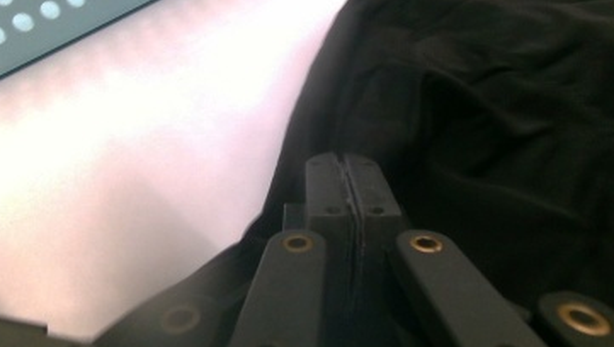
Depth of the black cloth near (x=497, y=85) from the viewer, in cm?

roughly 18.3 centimetres

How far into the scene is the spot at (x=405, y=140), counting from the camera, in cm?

roughly 16.4 centimetres

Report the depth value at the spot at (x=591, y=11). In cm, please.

roughly 20.7 centimetres

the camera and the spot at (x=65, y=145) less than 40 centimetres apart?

yes

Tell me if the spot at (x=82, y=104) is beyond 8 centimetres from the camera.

yes

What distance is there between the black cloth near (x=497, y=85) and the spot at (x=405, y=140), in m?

roughly 0.063 metres

